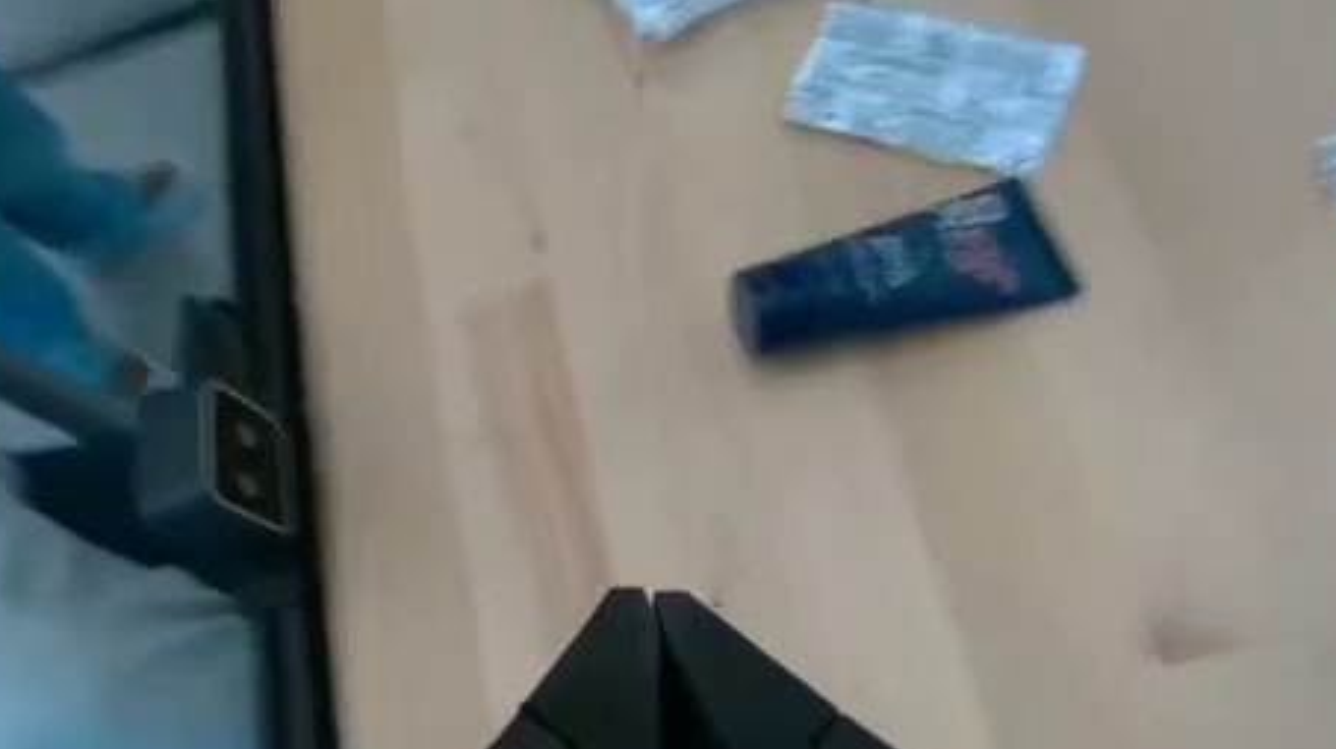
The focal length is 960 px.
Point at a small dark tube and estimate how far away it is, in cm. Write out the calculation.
Pixel: (962, 260)
Edge pixels: (744, 340), (1048, 235)
Apparent size = √((1048 - 744)² + (340 - 235)²) = 322 px
Physical size ≈ 10.4 cm
Depth = focal length · physical size / apparent size = 960 · 10.4 / 322 = 31.0 cm
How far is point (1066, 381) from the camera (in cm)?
28.8
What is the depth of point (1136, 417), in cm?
28.0
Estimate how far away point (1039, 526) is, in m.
0.28
